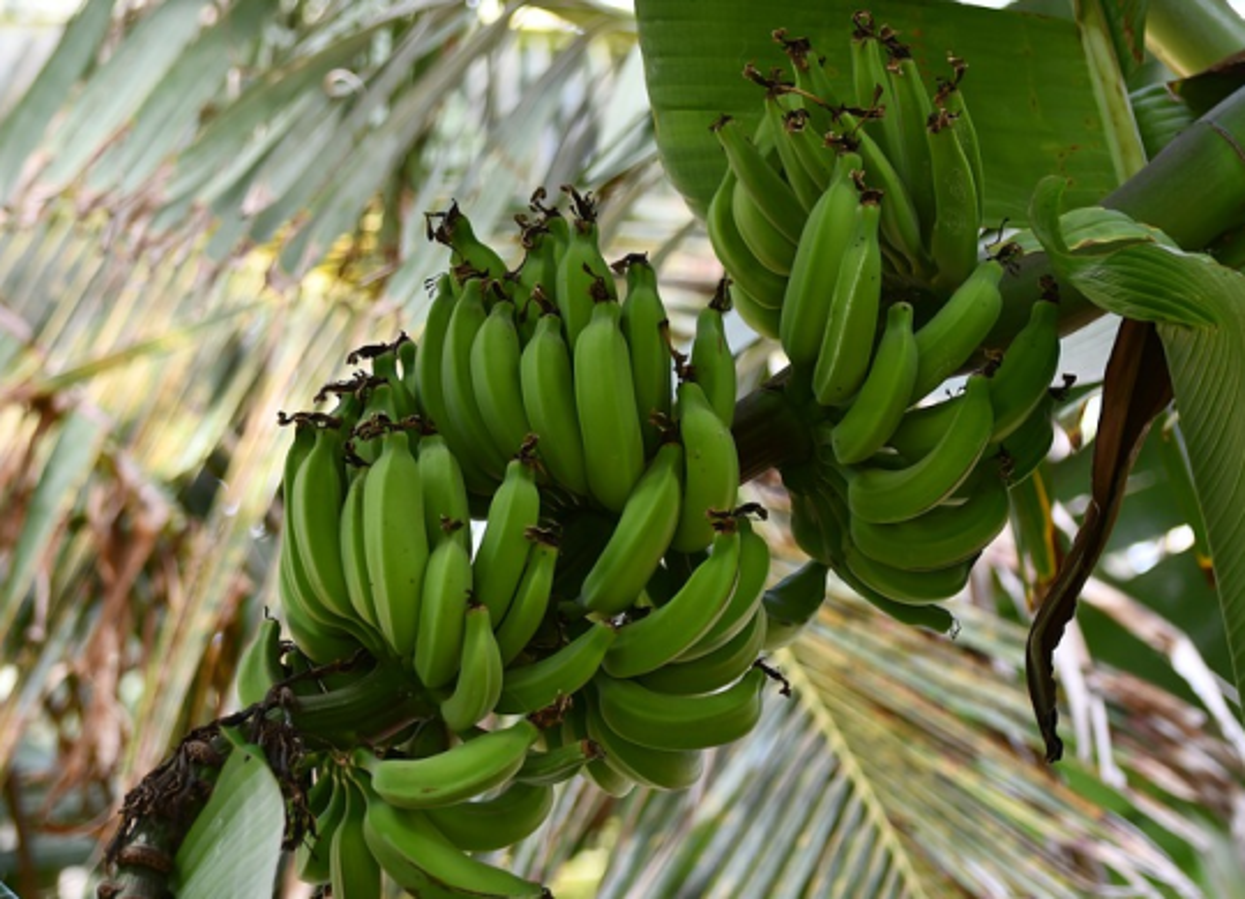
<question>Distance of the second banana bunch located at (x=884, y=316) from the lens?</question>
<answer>141 cm</answer>
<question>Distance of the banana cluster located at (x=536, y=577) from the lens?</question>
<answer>127 cm</answer>
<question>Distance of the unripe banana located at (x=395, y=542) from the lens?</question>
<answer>126 cm</answer>
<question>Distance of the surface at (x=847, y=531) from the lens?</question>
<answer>142 cm</answer>
